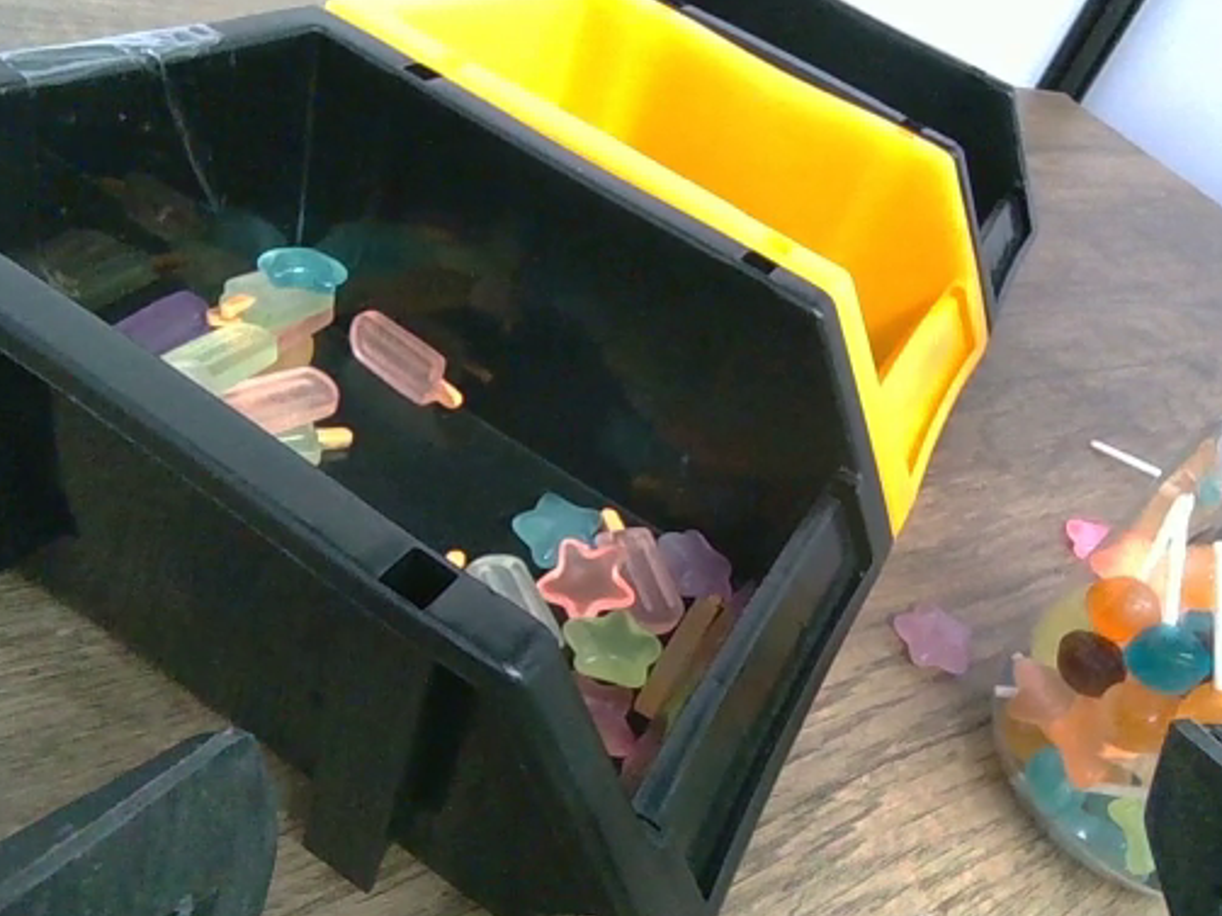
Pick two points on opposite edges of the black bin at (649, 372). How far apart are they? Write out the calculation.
True span ≈ 12.9 cm
Edges: (205, 698), (527, 132)
Apparent span = sqrt((527 - 205)^2 + (698 - 132)^2) = 651 px
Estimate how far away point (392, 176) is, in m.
0.225
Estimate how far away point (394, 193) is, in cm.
22.7
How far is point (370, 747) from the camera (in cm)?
13.4
